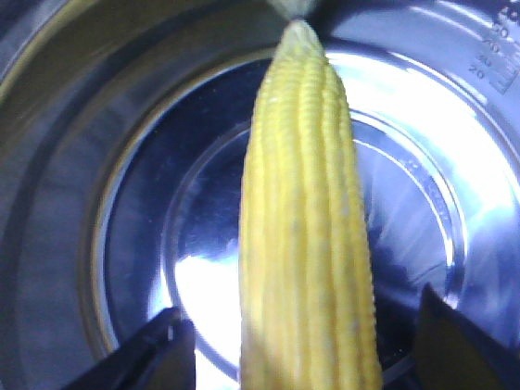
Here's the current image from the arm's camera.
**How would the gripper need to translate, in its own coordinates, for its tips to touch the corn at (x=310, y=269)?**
right: 0.1 in; up: 0.7 in; forward: 0.2 in

